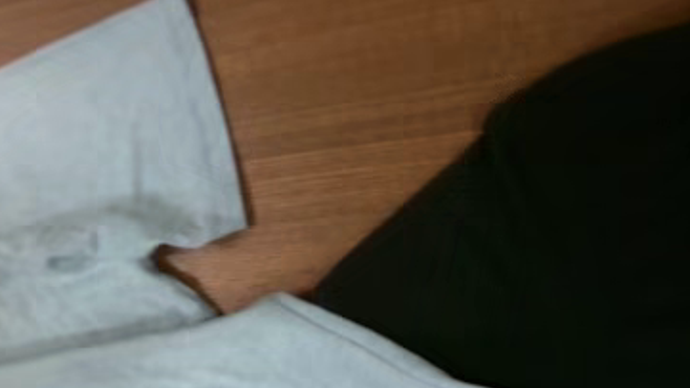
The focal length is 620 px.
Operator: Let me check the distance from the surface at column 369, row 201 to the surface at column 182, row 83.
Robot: 13.6 centimeters
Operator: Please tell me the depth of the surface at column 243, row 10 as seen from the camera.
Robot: 37.1 centimeters
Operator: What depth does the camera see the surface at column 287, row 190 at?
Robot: 35.7 centimeters
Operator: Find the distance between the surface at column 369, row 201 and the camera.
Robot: 34.9 centimeters
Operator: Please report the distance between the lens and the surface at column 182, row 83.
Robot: 37.2 centimeters
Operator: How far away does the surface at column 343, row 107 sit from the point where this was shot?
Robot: 35.6 centimeters
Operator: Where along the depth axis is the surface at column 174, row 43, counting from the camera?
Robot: 37.5 centimeters
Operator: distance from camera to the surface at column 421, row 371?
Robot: 33.6 centimeters
